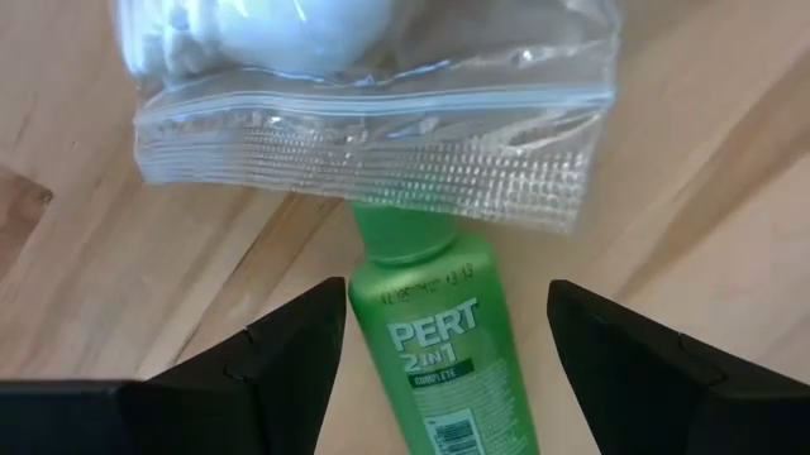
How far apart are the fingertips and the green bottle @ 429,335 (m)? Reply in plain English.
Approximately 0.018 m.
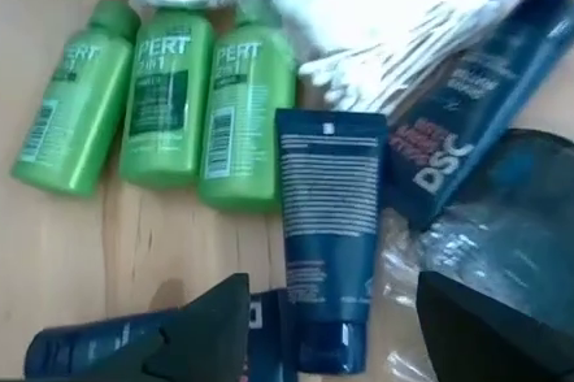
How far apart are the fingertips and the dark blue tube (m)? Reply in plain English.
Approximately 0.044 m.
